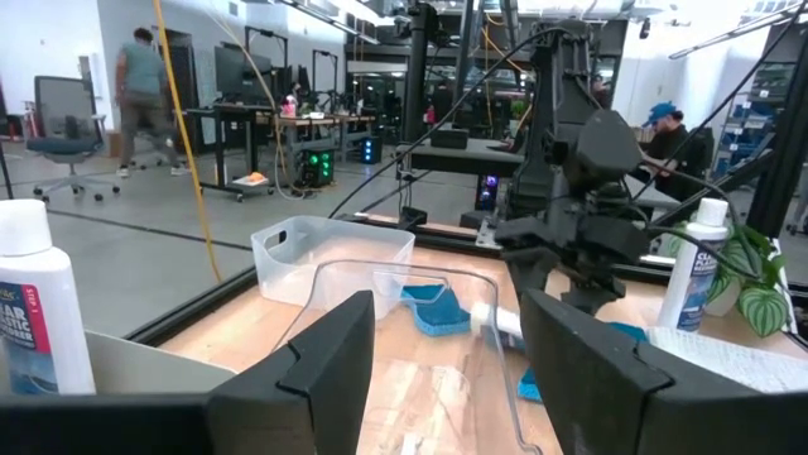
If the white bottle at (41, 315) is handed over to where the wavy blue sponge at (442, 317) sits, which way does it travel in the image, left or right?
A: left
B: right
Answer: B
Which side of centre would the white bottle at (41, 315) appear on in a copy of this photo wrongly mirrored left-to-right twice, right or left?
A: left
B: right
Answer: A
